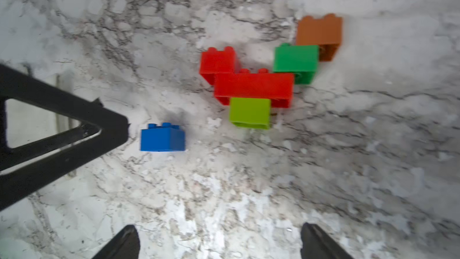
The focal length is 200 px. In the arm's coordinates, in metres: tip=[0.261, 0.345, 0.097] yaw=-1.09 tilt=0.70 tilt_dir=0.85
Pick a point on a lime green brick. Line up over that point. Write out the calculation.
Lime green brick: pixel (249, 111)
Spot straight below the gripper: (244, 204)
Gap right in the image ≈ 0.012 m
Gap up in the image ≈ 0.072 m
Image right, in the arm's axes = (cos(yaw), sin(yaw)) = (cos(-1.09), sin(-1.09)) = (0.462, -0.887)
Image up, in the arm's axes = (-sin(yaw), cos(yaw)) = (0.887, 0.462)
Move = gap right × image right + gap up × image up = 0.012 × (0.462, -0.887) + 0.072 × (0.887, 0.462) = (0.069, 0.023) m
Target = tip + move = (0.261, 0.345) + (0.069, 0.023) = (0.330, 0.368) m
Distance to move = √(0.069² + 0.023²) = 0.073 m
Already lined up (within 0.02 m)? 0.073 ≥ 0.02, so no
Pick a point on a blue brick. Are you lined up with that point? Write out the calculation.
Blue brick: pixel (172, 137)
Spot straight below the gripper: (244, 204)
Gap right in the image ≈ -0.060 m
Gap up in the image ≈ 0.055 m
Image right, in the arm's axes = (cos(yaw), sin(yaw)) = (cos(-1.09), sin(-1.09)) = (0.462, -0.887)
Image up, in the arm's axes = (-sin(yaw), cos(yaw)) = (0.887, 0.462)
Move = gap right × image right + gap up × image up = -0.060 × (0.462, -0.887) + 0.055 × (0.887, 0.462) = (0.021, 0.079) m
Target = tip + move = (0.261, 0.345) + (0.021, 0.079) = (0.282, 0.424) m
Distance to move = √(0.021² + 0.079²) = 0.082 m
Lined up (within 0.02 m)? 0.082 ≥ 0.02, so no
